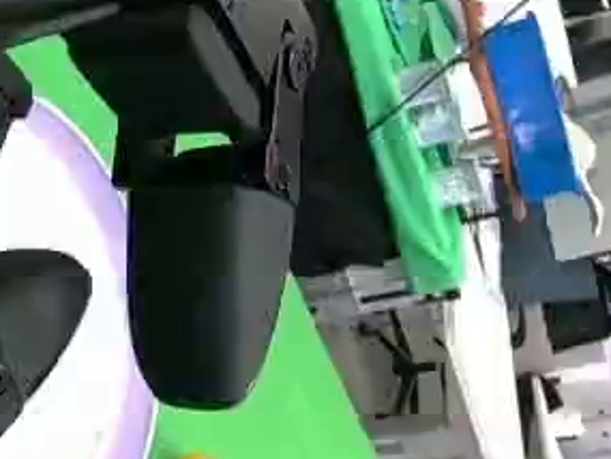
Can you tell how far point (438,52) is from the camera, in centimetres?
about 131.0 centimeters
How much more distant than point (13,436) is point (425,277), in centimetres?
about 73.5 centimeters
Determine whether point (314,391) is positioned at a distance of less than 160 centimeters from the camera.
yes
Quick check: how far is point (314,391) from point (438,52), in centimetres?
about 73.3 centimeters
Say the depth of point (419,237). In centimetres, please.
about 104.4 centimeters
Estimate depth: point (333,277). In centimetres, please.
about 110.2 centimeters
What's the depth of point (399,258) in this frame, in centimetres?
about 107.7 centimeters
